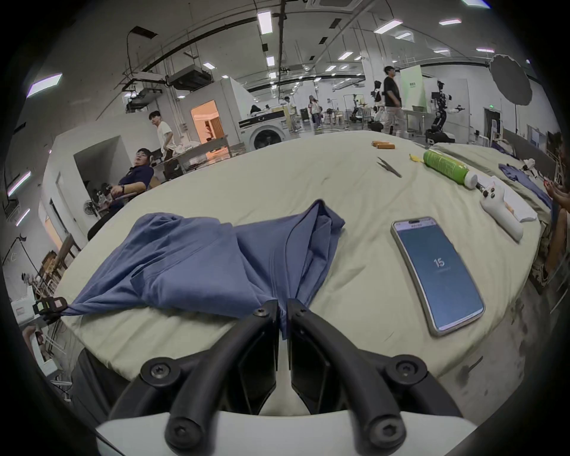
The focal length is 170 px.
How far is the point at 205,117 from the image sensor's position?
551.8 cm

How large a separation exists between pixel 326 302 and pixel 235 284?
91 millimetres

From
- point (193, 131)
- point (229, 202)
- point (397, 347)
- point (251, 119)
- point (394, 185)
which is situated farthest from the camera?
point (193, 131)

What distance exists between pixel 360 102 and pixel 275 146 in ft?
27.326

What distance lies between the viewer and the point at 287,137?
1.934m

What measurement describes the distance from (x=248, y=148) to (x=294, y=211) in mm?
2026

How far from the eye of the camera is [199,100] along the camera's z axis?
4.973m

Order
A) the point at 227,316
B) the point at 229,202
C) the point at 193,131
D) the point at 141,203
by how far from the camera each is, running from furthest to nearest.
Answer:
the point at 193,131 → the point at 141,203 → the point at 229,202 → the point at 227,316

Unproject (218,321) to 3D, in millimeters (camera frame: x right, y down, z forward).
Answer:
(-73, 103, 158)

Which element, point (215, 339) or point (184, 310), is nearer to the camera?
point (215, 339)

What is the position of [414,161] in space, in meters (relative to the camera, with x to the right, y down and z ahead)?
(0.380, -0.195, 0.374)

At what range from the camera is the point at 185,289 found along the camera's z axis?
6.12 inches

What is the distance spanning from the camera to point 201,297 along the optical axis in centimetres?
15.0

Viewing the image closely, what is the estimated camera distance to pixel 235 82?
5.114 metres

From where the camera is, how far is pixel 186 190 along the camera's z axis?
64.2 cm

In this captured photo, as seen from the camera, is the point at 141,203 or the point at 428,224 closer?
the point at 428,224

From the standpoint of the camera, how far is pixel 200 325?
15.7cm

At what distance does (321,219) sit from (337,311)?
0.109m

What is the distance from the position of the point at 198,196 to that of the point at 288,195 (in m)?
0.341

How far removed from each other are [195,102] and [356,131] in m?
7.314

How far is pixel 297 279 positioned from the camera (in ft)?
0.518

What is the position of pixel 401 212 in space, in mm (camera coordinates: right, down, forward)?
(181, -25, 223)

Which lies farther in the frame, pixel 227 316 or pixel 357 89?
pixel 357 89
